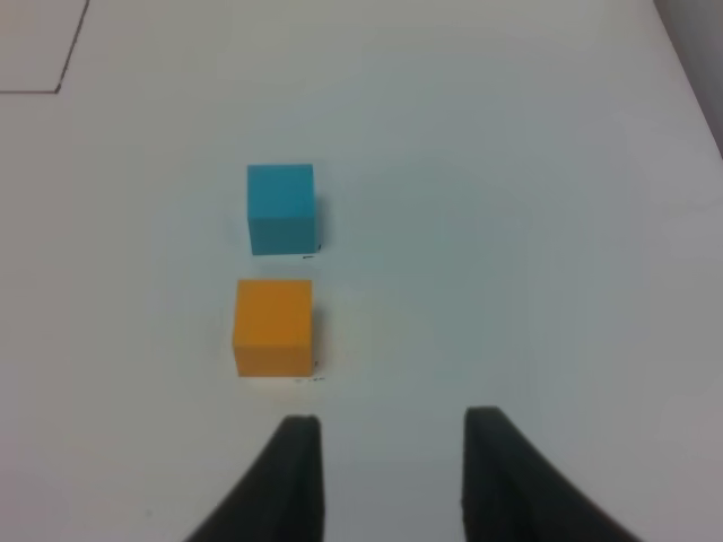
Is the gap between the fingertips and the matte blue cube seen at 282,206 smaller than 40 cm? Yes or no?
yes
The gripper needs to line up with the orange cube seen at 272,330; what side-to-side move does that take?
left 4.3 cm
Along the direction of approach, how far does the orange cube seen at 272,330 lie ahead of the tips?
22.3 cm
